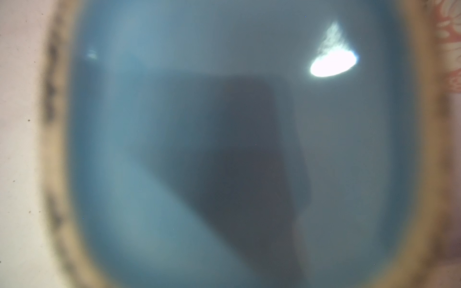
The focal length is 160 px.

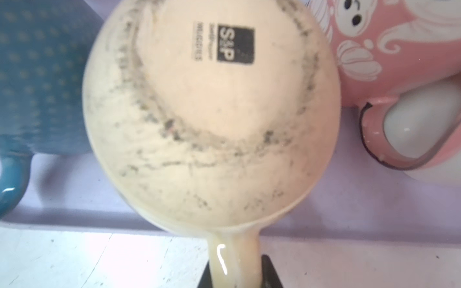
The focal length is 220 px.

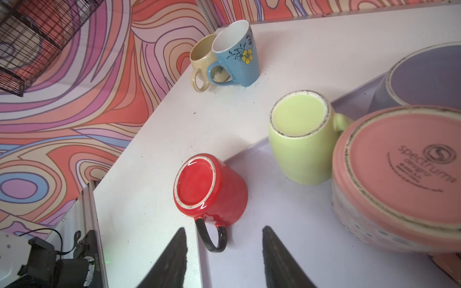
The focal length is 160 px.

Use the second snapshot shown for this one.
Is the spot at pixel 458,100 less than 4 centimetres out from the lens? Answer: no
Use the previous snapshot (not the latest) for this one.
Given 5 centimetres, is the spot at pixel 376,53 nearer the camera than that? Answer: no
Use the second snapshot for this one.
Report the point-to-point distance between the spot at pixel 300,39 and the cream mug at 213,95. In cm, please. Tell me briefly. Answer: Estimated: 3.1 centimetres.
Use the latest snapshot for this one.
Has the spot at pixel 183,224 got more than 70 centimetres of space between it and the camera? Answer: no
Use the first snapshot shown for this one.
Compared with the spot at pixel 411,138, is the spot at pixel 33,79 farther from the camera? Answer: yes
